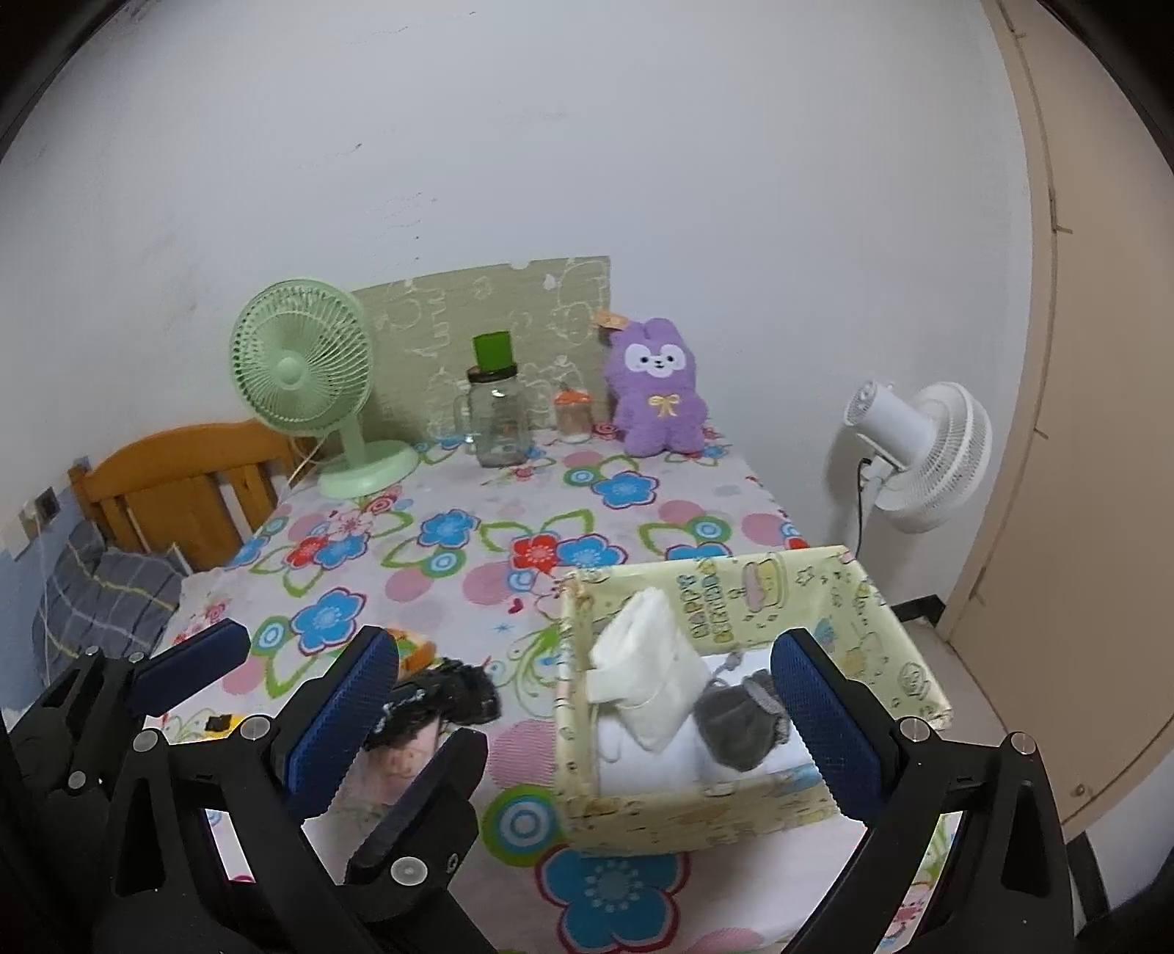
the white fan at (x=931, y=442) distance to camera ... 23.1 inches
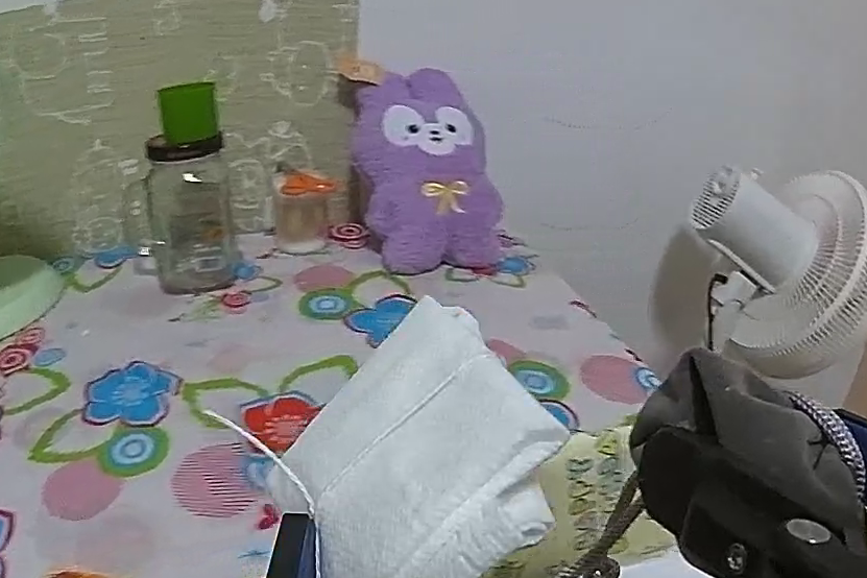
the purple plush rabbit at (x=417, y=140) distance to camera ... 23.0 inches
